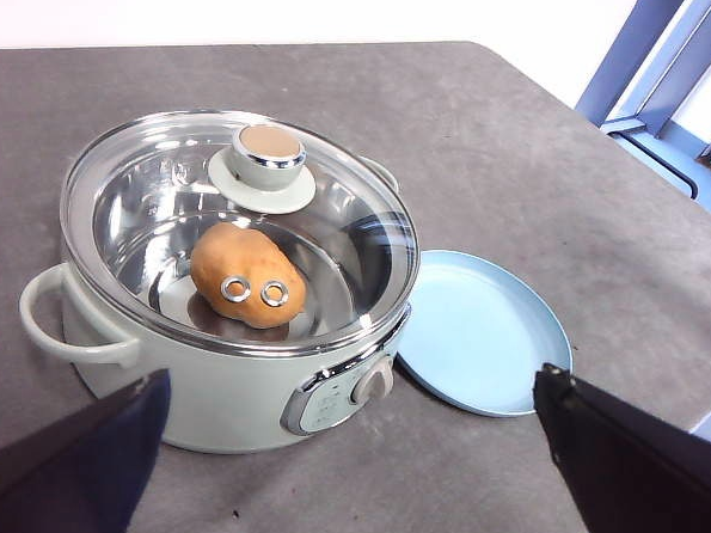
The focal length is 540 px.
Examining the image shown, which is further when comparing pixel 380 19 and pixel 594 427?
pixel 380 19

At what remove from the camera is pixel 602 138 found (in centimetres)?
99.4

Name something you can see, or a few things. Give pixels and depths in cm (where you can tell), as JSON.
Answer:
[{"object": "steamer", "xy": [228, 392], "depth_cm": 31.4}, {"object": "plate", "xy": [484, 335], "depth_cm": 54.6}, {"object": "potato", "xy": [247, 275], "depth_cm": 38.4}, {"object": "glass lid", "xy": [240, 226]}]

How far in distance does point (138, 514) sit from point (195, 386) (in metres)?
0.114

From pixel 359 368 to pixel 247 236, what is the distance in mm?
136

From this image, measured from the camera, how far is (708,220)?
2.869ft

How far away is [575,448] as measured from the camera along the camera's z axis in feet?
0.373

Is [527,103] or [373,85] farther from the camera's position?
[527,103]

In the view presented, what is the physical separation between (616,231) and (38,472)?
80.9 cm

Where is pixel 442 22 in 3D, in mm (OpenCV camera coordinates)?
(177, -496, 1114)

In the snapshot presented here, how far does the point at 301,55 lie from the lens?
2.999 ft

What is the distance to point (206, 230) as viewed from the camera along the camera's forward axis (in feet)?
1.467

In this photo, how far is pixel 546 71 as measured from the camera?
1434 millimetres

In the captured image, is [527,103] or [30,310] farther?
[527,103]

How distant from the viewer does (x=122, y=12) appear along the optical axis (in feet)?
2.469

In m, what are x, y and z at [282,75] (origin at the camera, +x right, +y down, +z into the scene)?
(-0.112, -0.293, 0.839)

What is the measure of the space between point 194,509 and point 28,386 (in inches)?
6.04

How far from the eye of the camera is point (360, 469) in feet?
1.363
